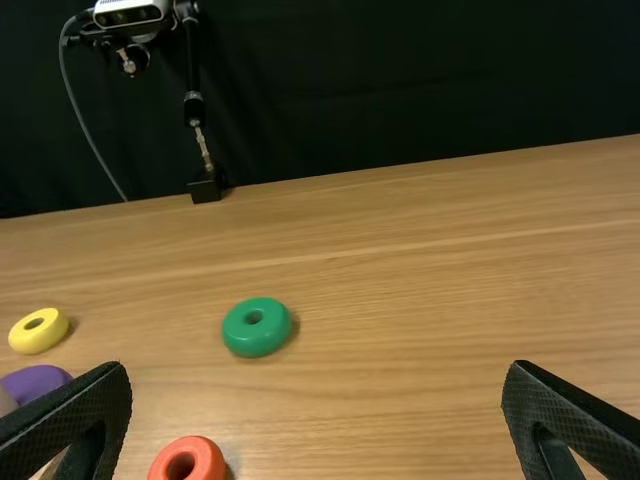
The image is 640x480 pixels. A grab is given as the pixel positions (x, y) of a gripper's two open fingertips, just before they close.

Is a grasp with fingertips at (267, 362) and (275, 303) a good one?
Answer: Yes

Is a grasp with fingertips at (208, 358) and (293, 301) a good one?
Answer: Yes

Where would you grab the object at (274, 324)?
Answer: [[213, 348], [303, 316]]

